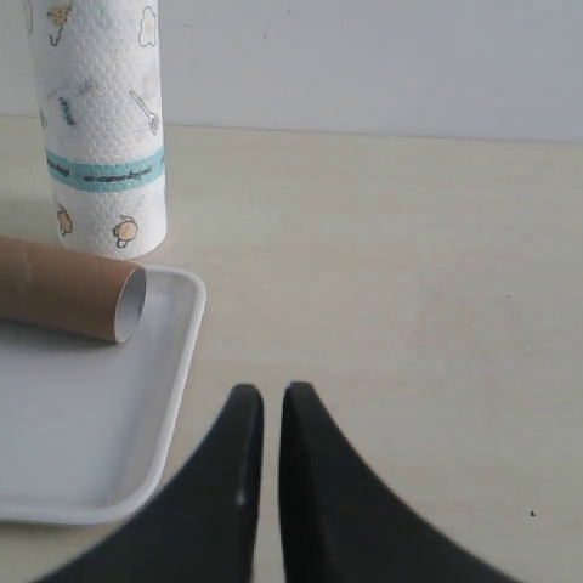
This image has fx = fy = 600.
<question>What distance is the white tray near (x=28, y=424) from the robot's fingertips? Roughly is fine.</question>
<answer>Approx. 25 centimeters</answer>
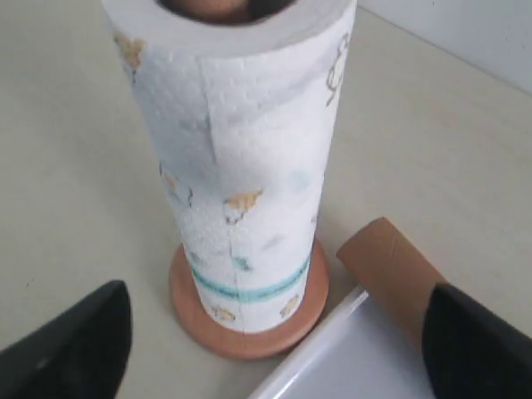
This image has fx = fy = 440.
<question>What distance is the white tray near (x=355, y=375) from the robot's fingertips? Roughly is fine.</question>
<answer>Approx. 24 centimeters</answer>
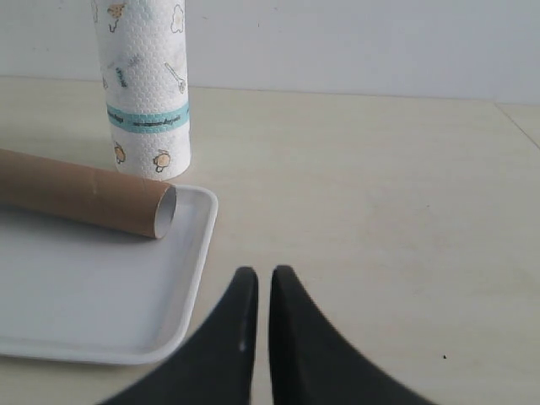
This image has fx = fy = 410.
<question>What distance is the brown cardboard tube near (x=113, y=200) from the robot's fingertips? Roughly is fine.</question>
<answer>Approx. 27 centimeters</answer>
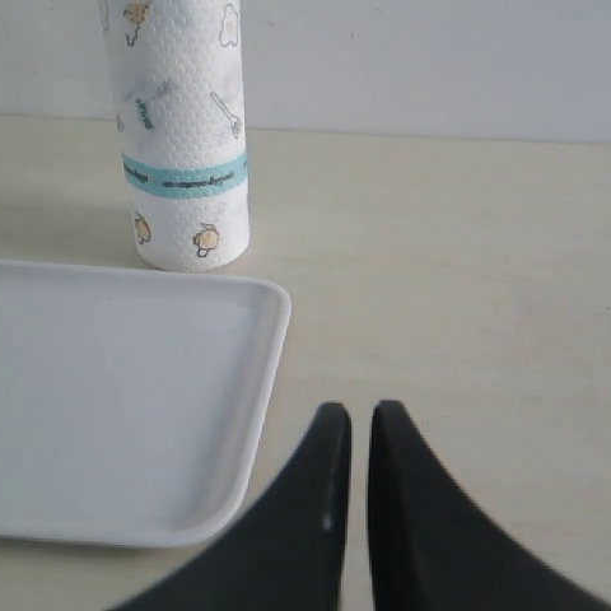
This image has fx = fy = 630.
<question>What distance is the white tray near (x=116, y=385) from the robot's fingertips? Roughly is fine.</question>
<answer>Approx. 28 centimeters</answer>
